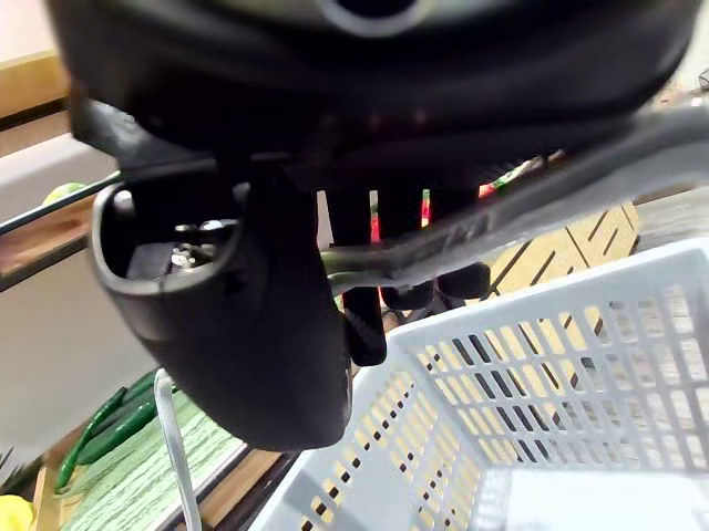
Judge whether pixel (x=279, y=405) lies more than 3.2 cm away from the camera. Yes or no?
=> Yes
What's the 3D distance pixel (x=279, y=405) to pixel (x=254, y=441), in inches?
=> ~0.9 in
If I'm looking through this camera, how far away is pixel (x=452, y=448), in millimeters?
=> ~320 mm
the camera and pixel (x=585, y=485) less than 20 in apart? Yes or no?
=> Yes
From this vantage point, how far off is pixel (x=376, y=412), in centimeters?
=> ~28.4 cm
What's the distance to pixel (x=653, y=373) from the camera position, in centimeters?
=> ~23.3 cm
